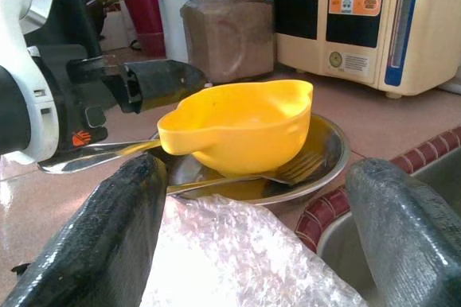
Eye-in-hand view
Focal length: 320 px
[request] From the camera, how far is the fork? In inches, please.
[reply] 10.1 inches
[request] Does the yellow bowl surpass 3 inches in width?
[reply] yes
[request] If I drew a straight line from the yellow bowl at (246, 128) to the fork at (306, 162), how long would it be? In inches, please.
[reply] 2.8 inches
